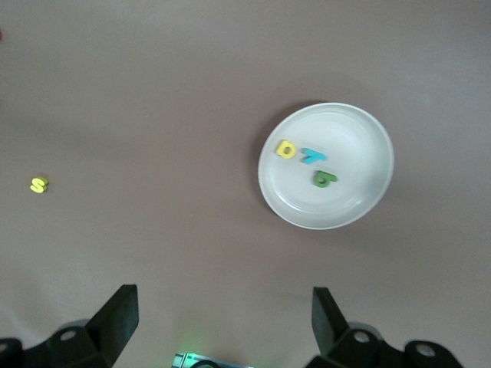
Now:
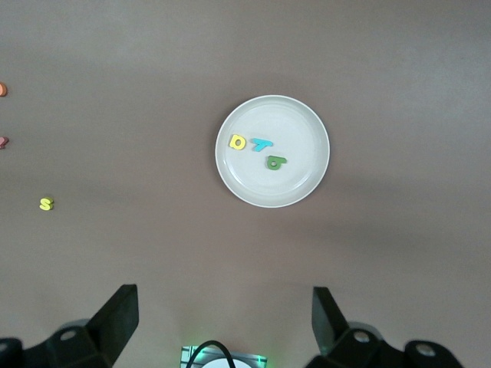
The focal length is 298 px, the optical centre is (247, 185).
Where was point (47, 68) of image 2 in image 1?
[60, 16]
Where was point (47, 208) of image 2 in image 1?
[40, 190]
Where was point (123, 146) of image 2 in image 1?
[147, 131]
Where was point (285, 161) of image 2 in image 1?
[335, 179]
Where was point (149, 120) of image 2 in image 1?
[184, 106]
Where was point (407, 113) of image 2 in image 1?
[481, 147]
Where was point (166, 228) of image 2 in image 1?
[181, 231]
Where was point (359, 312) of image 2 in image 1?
hidden
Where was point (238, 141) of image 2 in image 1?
[288, 149]
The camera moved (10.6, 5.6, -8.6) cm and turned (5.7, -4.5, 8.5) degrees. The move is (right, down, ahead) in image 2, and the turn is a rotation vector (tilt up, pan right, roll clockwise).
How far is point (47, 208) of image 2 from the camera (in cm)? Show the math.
Match in image 1: (40, 190)
Lens distortion: small
With the camera's turn undone = (40, 190) rotated by (-5.7, 4.5, -8.5) degrees = (76, 247)
Shift in y = 247 - 208 = 39 px
Pixels from centre = 247 - 185 = 62 px
Depth = (focal length * move down - pixels from centre * move ahead) / shift = (298 * 5.6 - 62 * (-8.6)) / 39 = (1668.8 - (-533.2)) / 39 = 2202 / 39 = 56.5 cm
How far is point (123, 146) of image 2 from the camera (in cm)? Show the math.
Match in image 1: (147, 131)
Lens distortion: small
With the camera's turn undone = (147, 131) rotated by (-5.7, 4.5, -8.5) degrees = (169, 175)
Shift in x = 169 - 123 = 46 px
Pixels from centre = 169 - 247 = -78 px
Depth = (focal length * move right - pixels from centre * move ahead) / shift = (298 * 10.6 - (-78) * (-8.6)) / 46 = (3158.8 - 670.8) / 46 = 2488 / 46 = 54.1 cm
